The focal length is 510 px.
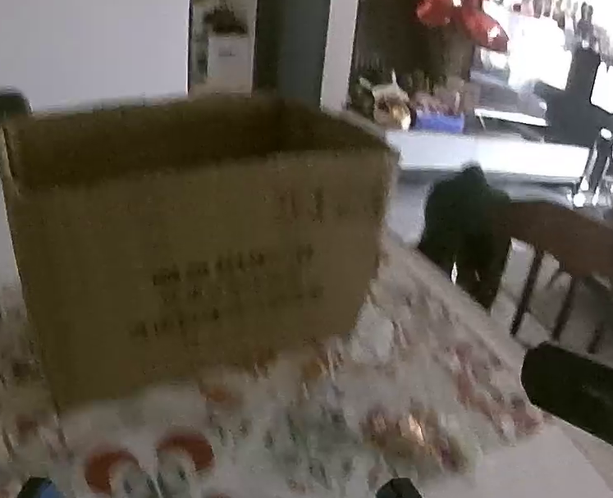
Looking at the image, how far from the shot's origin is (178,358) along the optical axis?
0.305 m

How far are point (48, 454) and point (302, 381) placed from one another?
175mm

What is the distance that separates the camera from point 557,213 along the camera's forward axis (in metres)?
0.559

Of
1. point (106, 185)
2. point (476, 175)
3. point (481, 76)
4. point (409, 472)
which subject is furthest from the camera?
point (481, 76)

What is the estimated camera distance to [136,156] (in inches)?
14.54

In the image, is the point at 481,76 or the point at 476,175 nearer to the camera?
the point at 476,175

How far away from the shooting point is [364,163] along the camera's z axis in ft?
0.990

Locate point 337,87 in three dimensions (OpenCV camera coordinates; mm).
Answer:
(193, -894, 2691)

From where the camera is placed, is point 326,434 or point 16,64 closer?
point 326,434

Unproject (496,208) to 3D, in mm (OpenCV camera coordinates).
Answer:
(225, -55, 572)

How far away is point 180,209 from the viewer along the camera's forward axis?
250mm

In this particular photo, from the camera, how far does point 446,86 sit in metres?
2.670

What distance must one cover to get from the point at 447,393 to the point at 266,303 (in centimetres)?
15.2

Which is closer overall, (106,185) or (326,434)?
(106,185)

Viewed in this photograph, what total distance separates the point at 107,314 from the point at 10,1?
4.088 feet

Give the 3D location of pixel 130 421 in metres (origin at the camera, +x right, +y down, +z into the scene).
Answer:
(-0.108, 0.105, 0.284)

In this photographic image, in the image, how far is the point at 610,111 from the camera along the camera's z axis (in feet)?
10.420

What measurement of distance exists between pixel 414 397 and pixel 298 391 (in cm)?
8.4

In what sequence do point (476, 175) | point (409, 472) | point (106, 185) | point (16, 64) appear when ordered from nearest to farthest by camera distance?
point (106, 185), point (409, 472), point (476, 175), point (16, 64)

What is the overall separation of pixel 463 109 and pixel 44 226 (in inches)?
108.30

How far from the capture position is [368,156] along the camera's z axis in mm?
301

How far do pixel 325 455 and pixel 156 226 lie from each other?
0.167 metres

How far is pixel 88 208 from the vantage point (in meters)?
0.221
